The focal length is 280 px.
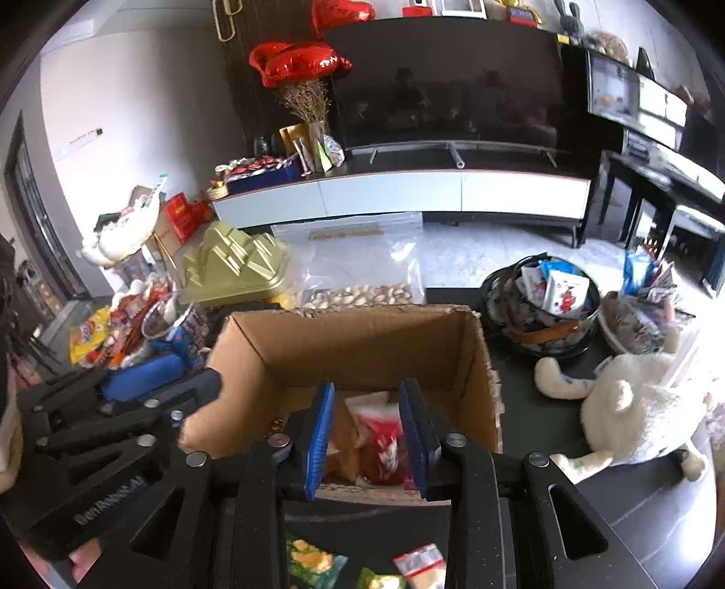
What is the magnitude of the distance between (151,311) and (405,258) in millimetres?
386

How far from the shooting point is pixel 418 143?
4.085 feet

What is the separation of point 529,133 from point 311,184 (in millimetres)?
1166

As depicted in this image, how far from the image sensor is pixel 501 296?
15.95 inches

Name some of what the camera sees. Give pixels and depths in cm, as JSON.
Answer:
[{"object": "red packet", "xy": [383, 437], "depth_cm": 27.6}]

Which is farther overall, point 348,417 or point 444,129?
point 444,129

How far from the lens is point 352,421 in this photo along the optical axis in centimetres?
30.7

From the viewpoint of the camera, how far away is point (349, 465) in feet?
0.86

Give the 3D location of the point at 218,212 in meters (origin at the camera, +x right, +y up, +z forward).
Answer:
(-0.825, 0.554, 1.328)

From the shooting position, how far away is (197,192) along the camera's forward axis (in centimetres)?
227.7

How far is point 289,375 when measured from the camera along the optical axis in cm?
33.5

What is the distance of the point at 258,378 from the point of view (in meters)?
0.30

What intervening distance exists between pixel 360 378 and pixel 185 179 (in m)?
2.84

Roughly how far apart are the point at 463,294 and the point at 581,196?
112.0 centimetres

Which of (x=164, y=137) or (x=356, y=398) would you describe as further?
(x=164, y=137)

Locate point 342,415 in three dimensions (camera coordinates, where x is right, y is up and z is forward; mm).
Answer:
(-29, -124, 318)

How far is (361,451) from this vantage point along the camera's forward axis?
0.28m
